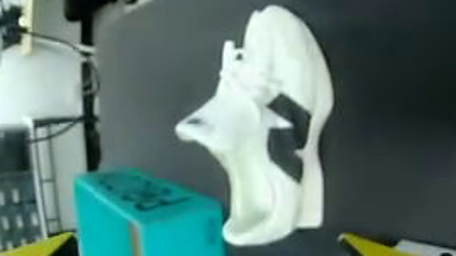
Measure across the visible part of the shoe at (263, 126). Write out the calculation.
Actual size ≈ 25.3 cm
Edge pixels: (225, 43), (310, 226)
Size in pixels = √((310 - 225)² + (226 - 43)²) = 202 px
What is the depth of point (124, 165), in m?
0.928
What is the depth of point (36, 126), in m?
2.801
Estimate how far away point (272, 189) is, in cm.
39.3
